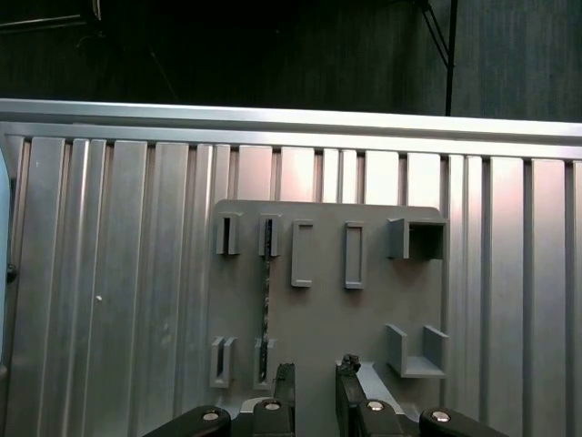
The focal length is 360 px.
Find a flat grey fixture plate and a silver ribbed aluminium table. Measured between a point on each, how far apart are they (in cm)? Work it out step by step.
Flat grey fixture plate: pixel (363, 320), depth ≈ 32.2 cm
Silver ribbed aluminium table: pixel (119, 273), depth ≈ 33.0 cm
Gap across the image ≈ 22.6 cm
Depth gap = 33.0 − 32.2 = 0.8 cm
Distance = √(gap across the image² + depth gap²) = √(22.6² + 0.8²) = 22.6 cm
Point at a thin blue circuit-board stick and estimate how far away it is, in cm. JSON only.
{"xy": [265, 309], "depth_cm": 31.6}
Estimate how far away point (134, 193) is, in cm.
33.5
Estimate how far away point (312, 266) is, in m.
0.324
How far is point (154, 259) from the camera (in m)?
0.330
